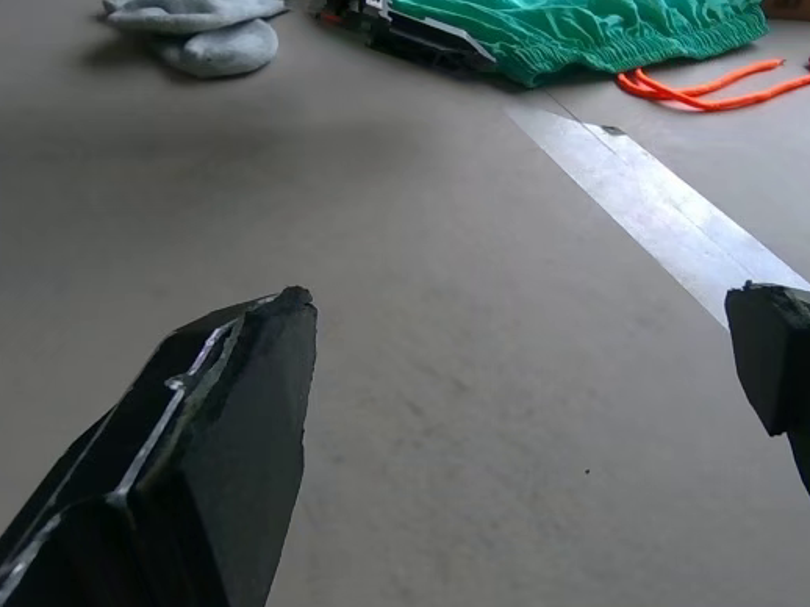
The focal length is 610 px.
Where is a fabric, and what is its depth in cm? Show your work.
Position in the image: (197, 21)
Edge pixels: (107, 16), (274, 31)
Span in the image = √((274 - 107)² + (31 - 16)²) = 168 px
True span ≈ 11.6 cm
Depth = focal length × true span / span in the image = 610 × 11.6 / 168 = 42.1 cm
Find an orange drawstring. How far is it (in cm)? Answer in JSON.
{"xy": [643, 85], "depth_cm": 40.2}
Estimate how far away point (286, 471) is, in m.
0.081
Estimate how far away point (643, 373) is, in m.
0.216
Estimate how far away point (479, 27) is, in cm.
42.6
